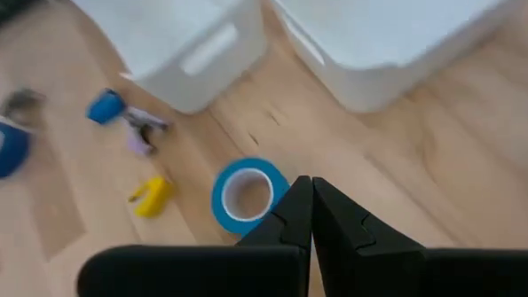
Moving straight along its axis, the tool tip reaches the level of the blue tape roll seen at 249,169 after 12 cm.
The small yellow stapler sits 20 cm from the gripper's fingertips.
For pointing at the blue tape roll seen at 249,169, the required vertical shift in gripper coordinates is down.
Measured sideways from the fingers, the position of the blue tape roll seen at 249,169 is 4 cm to the left.
